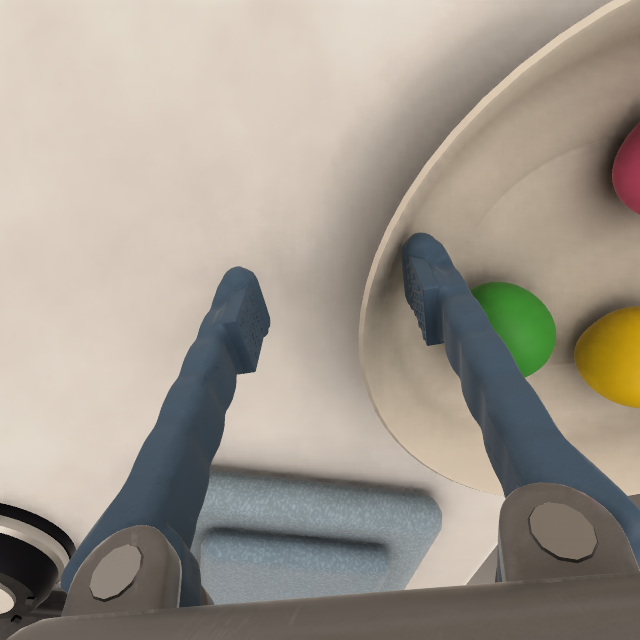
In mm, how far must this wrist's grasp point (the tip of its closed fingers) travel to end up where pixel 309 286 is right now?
47

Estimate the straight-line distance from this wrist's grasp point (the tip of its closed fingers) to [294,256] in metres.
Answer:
0.044

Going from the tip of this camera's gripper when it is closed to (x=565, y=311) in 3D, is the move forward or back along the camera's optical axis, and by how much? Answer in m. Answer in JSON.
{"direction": "forward", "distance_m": 0.045}

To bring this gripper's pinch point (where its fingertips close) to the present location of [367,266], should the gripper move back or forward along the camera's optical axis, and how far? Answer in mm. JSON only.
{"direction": "forward", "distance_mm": 38}

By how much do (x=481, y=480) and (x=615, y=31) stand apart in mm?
205

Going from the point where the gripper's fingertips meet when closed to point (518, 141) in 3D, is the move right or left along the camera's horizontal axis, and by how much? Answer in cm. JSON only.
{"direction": "right", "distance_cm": 7.7}

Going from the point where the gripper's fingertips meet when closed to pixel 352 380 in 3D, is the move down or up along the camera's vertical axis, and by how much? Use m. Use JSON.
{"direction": "down", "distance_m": 0.054}

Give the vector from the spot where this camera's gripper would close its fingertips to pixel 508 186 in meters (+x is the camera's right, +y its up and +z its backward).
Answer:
(0.081, 0.046, -0.007)

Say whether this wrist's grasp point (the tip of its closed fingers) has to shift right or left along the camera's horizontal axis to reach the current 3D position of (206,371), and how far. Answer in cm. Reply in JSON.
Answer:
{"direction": "left", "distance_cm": 4.1}

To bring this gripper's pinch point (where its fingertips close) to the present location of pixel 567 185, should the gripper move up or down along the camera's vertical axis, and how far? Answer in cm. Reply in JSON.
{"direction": "up", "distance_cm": 4.7}

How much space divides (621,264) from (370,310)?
14.4 cm

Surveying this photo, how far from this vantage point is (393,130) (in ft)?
0.585

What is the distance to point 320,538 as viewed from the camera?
0.981 ft

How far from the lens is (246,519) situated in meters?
0.286

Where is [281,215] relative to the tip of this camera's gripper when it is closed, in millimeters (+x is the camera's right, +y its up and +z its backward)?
(-25, 37, -23)

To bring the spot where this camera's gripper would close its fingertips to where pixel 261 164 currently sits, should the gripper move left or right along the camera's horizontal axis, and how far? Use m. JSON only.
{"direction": "left", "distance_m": 0.033}

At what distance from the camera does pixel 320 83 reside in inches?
6.64

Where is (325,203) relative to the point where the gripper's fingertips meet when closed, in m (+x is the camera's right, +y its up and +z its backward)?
(-0.003, 0.042, -0.020)

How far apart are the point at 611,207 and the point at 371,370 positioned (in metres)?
0.139

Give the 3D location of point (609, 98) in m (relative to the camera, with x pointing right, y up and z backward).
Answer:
(0.115, 0.088, -0.158)
